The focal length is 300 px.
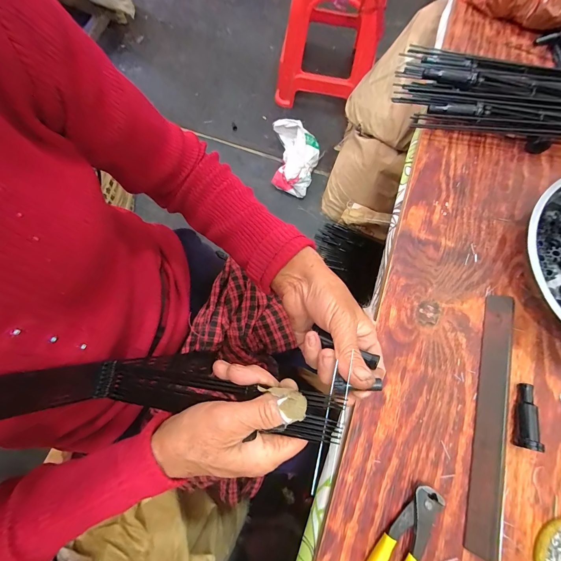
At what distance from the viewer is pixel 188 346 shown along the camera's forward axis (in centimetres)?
42.9

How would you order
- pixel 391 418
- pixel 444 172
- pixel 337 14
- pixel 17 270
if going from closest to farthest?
1. pixel 17 270
2. pixel 391 418
3. pixel 444 172
4. pixel 337 14

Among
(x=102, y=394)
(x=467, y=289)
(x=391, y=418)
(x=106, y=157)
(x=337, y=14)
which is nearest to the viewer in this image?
(x=106, y=157)

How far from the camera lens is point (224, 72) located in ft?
4.89

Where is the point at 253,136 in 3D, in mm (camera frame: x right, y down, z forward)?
(-118, -628, 1304)

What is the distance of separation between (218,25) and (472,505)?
203.7 cm

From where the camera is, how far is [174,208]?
0.38 metres

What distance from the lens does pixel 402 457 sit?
12.63 inches

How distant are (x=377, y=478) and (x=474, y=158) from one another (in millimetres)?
436

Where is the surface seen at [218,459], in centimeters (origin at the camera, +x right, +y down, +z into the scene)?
(-4.5, 12.9, 21.6)

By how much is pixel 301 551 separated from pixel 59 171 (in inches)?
16.65

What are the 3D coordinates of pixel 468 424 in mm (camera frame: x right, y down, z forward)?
(208, 160, 332)

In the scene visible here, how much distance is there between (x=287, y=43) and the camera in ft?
3.87

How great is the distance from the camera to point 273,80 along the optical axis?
1.42 metres

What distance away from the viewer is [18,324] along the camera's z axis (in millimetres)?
208

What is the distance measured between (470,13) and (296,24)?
817 mm

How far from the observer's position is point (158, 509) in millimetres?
568

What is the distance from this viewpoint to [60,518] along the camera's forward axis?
23.0 centimetres

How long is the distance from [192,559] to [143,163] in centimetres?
60.2

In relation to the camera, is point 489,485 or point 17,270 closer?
point 17,270

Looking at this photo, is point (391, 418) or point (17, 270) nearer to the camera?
point (17, 270)

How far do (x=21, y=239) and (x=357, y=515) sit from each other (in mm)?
377

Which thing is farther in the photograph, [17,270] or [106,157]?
[106,157]
